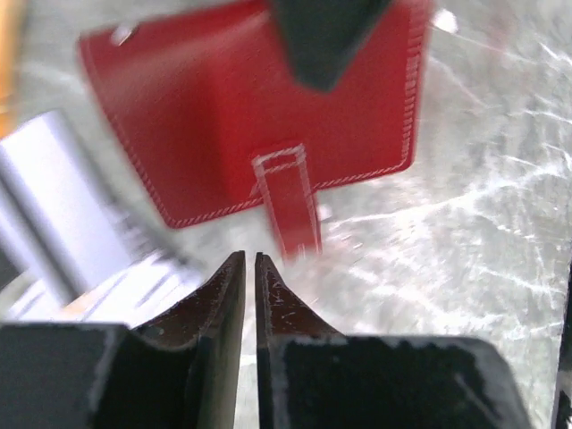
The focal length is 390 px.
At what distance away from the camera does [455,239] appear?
0.210 m

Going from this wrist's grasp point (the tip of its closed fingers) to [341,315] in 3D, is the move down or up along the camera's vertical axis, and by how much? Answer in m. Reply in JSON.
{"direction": "down", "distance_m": 0.038}

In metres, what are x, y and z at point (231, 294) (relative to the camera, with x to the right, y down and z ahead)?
(-0.014, 0.021, 0.101)

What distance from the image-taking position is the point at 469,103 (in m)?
0.193

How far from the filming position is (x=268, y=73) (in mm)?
123

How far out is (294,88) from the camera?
12.8 cm

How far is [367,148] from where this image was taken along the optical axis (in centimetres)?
14.7

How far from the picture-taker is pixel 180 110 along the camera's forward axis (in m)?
0.126

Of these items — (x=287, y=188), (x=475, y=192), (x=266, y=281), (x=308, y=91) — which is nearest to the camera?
(x=266, y=281)

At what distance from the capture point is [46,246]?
0.636 ft

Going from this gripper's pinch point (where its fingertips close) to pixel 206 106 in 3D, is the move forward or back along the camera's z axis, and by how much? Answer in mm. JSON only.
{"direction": "back", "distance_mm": 22}

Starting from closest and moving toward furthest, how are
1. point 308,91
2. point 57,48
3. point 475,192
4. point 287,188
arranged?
point 308,91 → point 287,188 → point 57,48 → point 475,192

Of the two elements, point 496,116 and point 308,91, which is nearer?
point 308,91

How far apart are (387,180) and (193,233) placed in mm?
105

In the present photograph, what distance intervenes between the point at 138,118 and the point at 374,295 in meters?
0.154

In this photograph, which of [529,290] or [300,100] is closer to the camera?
[300,100]

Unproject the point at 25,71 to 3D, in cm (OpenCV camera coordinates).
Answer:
(-12.7, -6.9, 18.0)

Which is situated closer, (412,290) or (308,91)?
(308,91)

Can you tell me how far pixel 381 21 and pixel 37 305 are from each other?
21.3 cm

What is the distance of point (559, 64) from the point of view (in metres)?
0.191

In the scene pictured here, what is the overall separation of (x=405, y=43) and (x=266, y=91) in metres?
0.046

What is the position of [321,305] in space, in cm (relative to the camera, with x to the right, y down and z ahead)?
(1.9, 5.1, 21.6)

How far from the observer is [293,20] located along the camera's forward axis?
0.108 meters

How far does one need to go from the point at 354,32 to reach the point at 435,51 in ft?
0.308

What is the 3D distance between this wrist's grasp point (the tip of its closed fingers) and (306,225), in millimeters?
34

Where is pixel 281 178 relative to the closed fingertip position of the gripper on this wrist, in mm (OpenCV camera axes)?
(12, -32, 3)

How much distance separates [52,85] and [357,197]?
0.162 metres
